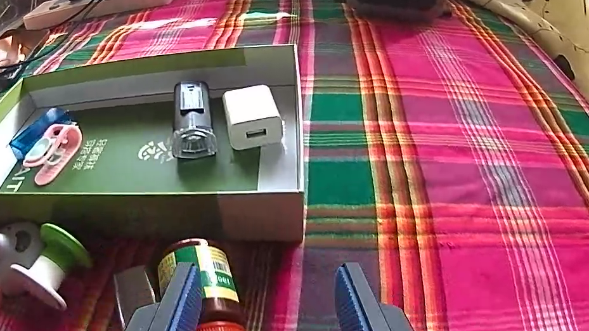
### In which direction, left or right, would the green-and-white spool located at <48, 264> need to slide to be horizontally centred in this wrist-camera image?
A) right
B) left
A

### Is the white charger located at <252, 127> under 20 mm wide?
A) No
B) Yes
A

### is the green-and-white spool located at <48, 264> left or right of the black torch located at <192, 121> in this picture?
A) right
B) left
B

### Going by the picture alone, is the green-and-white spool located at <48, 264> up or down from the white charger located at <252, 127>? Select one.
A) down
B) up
A

